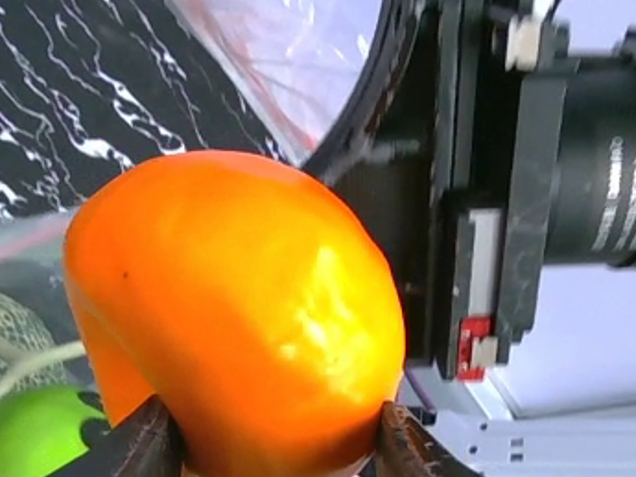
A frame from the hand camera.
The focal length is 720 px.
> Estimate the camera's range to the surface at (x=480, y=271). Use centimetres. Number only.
18.4
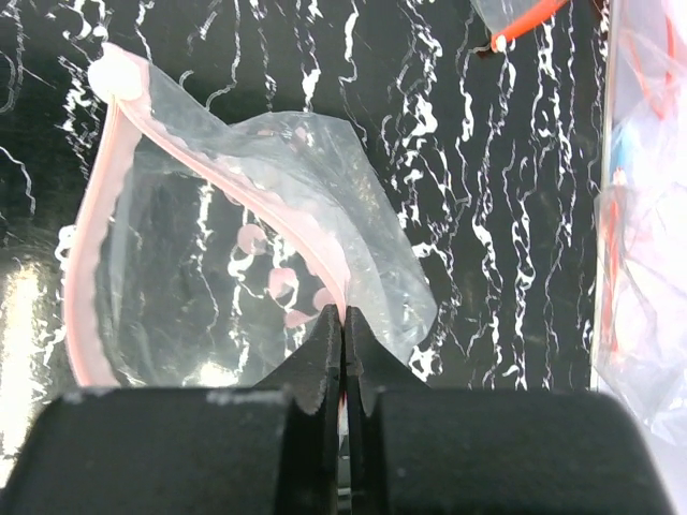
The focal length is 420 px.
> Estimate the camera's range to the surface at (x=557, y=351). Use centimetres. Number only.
50.4
